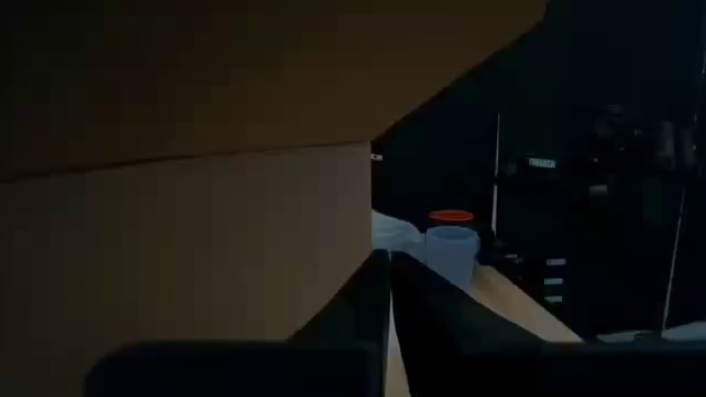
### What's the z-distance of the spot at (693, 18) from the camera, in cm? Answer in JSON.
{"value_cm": 132.2}

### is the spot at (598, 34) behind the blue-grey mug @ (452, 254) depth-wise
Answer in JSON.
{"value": true}

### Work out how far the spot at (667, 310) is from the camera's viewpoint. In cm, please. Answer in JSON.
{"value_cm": 161.9}

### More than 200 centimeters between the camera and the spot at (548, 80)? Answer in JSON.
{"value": false}

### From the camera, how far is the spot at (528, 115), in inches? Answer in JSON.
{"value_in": 54.3}

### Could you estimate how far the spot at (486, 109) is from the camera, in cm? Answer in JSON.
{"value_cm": 137.6}

